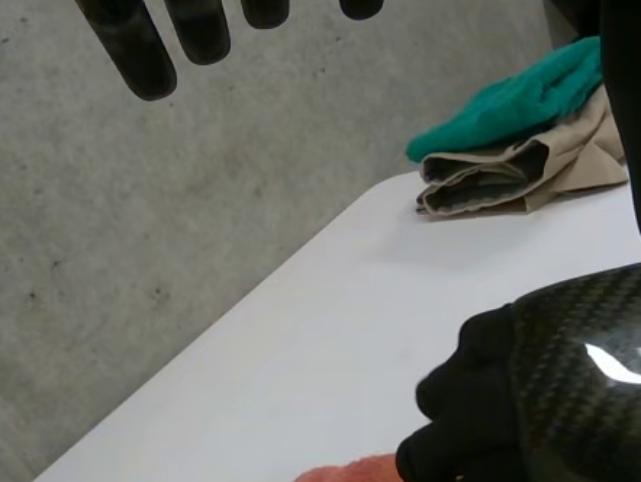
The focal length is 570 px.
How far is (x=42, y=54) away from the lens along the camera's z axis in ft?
2.091

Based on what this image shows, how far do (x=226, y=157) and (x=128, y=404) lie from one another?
1.094 ft

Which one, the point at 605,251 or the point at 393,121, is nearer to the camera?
the point at 605,251

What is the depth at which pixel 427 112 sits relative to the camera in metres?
1.109

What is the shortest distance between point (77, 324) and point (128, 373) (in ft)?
0.266

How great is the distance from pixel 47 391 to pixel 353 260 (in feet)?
1.164

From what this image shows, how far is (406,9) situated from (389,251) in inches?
25.33

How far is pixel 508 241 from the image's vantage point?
53.7cm

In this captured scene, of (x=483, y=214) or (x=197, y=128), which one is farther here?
(x=197, y=128)

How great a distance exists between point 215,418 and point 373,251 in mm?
274

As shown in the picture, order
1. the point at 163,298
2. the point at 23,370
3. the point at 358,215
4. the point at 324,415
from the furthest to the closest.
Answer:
the point at 358,215 > the point at 163,298 > the point at 23,370 > the point at 324,415

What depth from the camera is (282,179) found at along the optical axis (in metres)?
0.847

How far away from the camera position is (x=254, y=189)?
811 mm

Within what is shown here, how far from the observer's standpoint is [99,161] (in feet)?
2.195

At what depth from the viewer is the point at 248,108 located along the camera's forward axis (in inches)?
32.13

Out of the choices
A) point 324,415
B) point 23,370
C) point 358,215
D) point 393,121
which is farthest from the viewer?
point 393,121

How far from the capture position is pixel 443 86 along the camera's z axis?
115.3 cm

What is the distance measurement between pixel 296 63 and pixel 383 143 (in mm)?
220

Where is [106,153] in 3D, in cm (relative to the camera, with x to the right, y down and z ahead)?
(-24.5, -10.2, 67.5)

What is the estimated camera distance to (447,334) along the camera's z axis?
448 millimetres

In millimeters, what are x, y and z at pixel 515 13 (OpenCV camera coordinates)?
(504, -589, 1411)

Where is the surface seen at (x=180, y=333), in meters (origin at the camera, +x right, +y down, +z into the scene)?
(-0.169, 0.112, 0.717)

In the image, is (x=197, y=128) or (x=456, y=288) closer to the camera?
(x=456, y=288)
